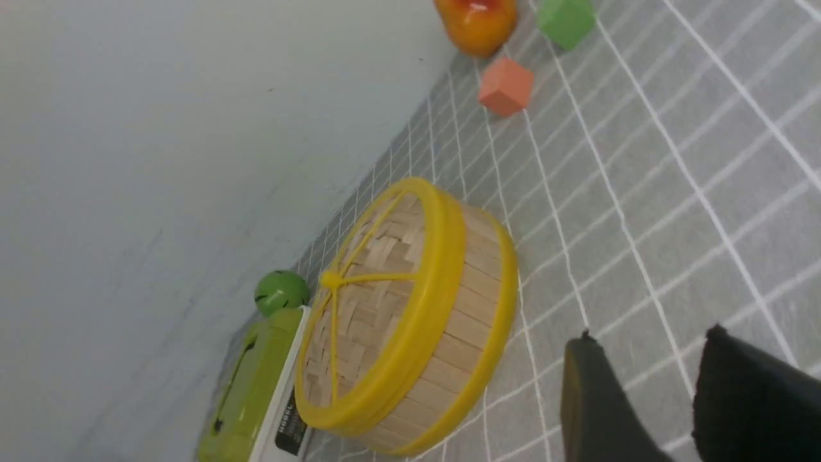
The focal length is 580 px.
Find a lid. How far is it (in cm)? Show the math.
Pixel: (389, 281)
Edges: (337, 431), (426, 181)
Apparent size = sqrt((426 - 337)^2 + (431 - 181)^2) = 265 px
True size: about 20.1 cm
Depth = focal length * true size / apparent size = 580 * 20.1 / 265 = 44.0 cm
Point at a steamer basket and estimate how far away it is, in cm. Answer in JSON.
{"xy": [414, 305], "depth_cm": 39.6}
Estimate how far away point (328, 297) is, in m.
0.51
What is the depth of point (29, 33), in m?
0.74
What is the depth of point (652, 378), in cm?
31.9
